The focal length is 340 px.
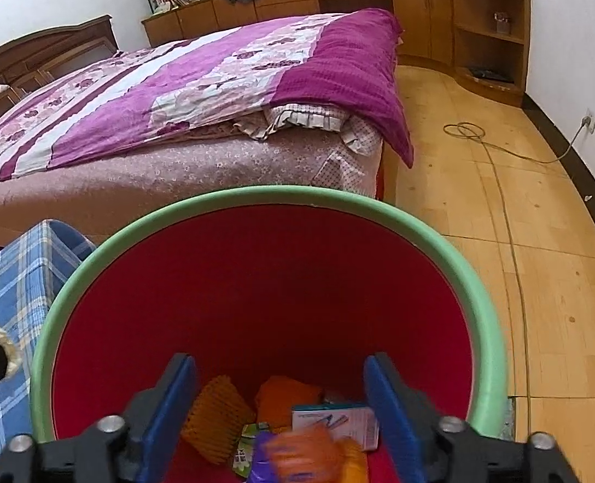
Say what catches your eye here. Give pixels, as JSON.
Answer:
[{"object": "cable", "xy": [502, 204]}, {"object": "orange foam net", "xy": [215, 418]}]

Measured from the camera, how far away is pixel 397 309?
0.708 ft

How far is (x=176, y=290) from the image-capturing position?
24.4 cm

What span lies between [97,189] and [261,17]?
8.207 ft

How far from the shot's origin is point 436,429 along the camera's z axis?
68 mm

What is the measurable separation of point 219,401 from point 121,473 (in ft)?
0.918

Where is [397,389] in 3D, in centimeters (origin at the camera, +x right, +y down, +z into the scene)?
(3.0, 4.2, 8.7)

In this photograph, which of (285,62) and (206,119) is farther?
(285,62)

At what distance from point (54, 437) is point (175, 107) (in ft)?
2.079

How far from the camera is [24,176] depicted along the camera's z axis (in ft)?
2.641

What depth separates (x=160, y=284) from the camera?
23.3 cm

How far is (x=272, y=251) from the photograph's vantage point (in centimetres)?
25.1

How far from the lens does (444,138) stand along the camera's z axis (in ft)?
4.654

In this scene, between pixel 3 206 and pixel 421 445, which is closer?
pixel 421 445

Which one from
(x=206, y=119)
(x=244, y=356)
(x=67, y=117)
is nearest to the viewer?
(x=244, y=356)

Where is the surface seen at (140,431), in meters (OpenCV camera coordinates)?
(-0.039, 0.046, 0.066)

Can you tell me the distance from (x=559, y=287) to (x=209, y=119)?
100.5 cm

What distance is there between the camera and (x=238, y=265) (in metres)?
0.258
